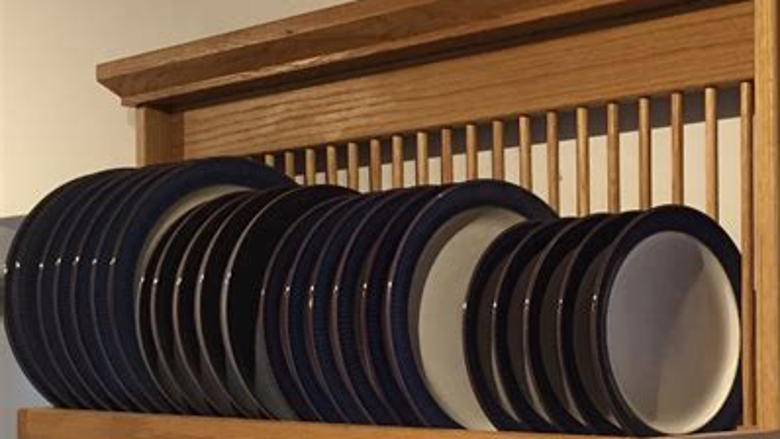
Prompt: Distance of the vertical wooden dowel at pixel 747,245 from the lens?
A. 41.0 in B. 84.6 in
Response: B

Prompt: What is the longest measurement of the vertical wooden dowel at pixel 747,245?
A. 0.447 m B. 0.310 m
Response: B

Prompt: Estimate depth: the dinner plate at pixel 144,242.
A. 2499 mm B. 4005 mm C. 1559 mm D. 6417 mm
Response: A

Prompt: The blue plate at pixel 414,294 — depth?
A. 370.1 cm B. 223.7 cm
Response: B

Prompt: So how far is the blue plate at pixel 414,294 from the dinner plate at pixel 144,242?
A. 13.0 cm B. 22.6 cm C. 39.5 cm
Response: C

